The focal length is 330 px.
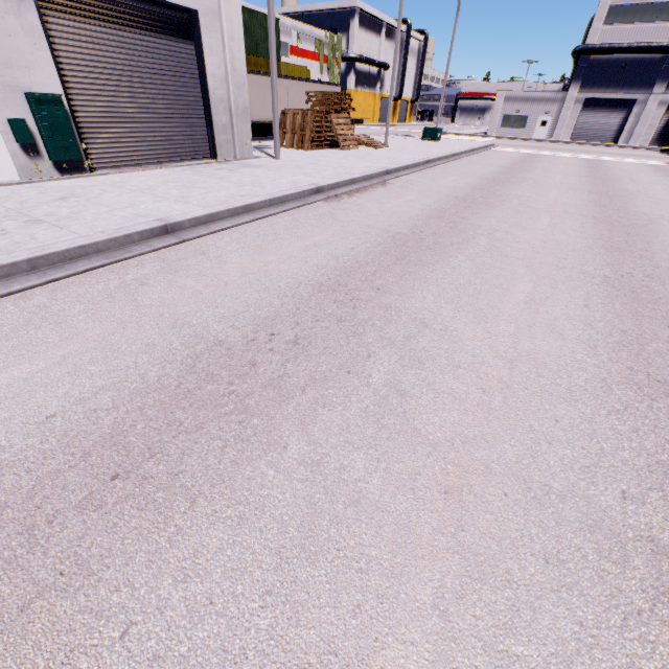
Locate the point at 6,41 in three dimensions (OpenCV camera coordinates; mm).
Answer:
(-7826, -7002, 7988)

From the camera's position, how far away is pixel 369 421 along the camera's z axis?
9.09ft

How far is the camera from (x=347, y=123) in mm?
20078

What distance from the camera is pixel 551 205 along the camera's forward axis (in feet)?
33.7

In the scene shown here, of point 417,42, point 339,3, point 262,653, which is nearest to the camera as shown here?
point 262,653

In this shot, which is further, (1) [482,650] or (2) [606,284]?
(2) [606,284]

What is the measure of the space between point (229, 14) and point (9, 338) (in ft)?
47.7

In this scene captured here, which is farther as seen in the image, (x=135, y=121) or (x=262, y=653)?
(x=135, y=121)

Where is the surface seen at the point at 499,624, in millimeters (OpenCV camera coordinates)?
(835, 1472, 1697)

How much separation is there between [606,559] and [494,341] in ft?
7.46

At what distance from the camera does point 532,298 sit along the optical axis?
483cm

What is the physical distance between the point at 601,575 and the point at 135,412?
3343mm

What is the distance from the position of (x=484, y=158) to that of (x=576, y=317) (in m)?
21.2

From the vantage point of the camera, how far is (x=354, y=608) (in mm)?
1725

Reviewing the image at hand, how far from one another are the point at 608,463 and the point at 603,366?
143 cm

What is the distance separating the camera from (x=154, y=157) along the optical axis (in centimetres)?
1201

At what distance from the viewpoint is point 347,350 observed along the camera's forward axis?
3.58m

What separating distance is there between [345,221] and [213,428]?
6.26 meters

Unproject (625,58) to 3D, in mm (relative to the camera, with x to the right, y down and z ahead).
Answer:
(31930, -30325, 36688)

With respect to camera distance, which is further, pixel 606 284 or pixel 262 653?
pixel 606 284

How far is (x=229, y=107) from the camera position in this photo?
1356 centimetres

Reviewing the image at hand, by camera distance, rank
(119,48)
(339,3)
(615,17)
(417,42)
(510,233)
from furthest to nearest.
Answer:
(417,42)
(339,3)
(615,17)
(119,48)
(510,233)

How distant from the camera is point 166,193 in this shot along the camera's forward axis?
8102mm
